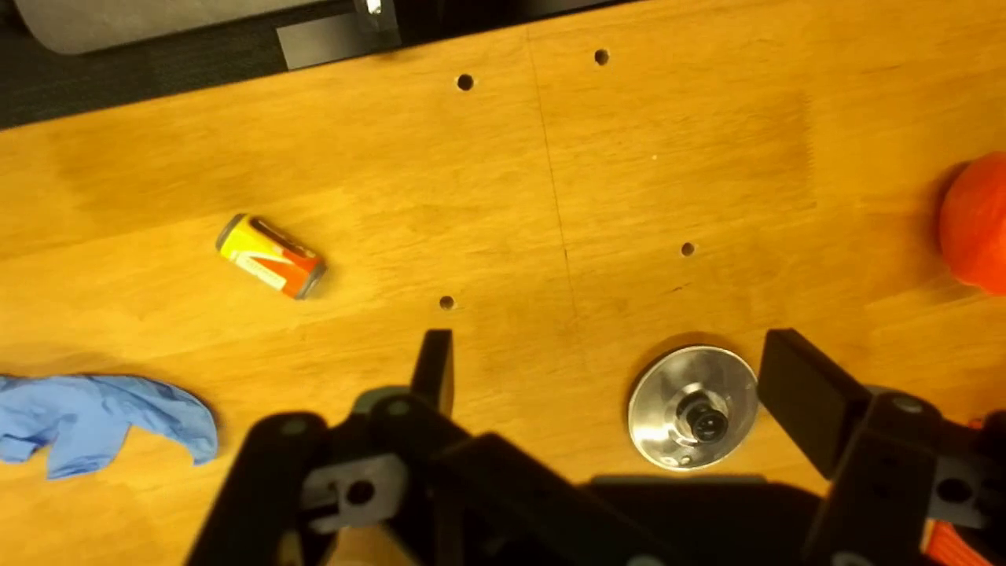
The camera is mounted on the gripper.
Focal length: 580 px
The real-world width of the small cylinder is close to 28 millimetres.
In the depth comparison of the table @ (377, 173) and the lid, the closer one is the table.
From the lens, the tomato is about 348 millimetres away.
